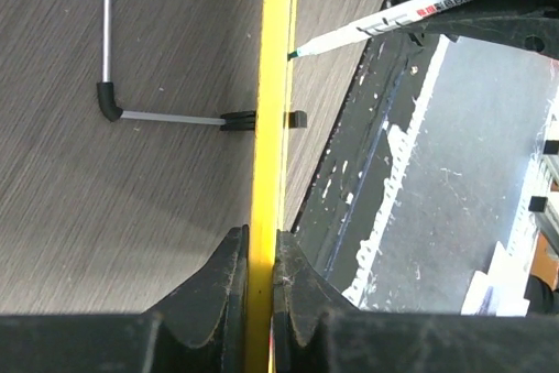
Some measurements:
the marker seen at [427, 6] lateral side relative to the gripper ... Right.
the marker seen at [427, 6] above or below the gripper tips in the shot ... Above.
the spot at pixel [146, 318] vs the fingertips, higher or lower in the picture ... Lower.
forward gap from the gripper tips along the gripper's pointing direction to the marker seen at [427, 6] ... 12.9 centimetres.
